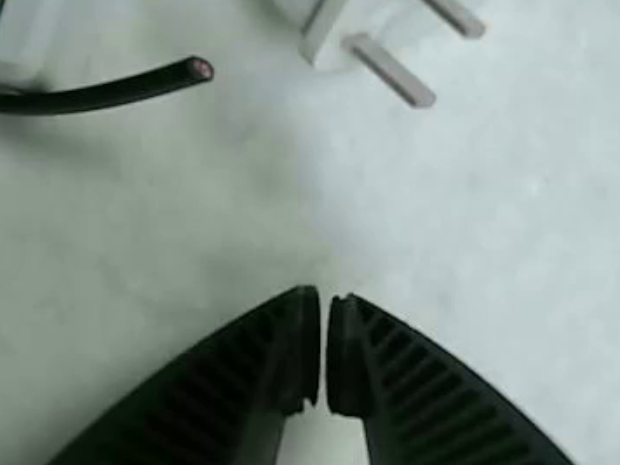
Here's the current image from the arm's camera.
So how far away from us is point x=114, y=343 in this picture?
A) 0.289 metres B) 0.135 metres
B
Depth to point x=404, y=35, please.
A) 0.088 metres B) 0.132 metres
B
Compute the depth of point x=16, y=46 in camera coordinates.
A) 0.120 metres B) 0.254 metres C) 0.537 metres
A
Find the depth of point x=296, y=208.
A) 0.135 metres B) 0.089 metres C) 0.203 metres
A
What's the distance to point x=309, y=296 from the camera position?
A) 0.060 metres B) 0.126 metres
B
